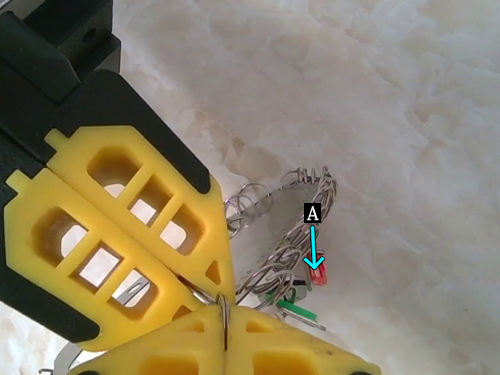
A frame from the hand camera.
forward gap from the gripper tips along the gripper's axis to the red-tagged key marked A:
0.107 m
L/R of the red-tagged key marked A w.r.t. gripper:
right
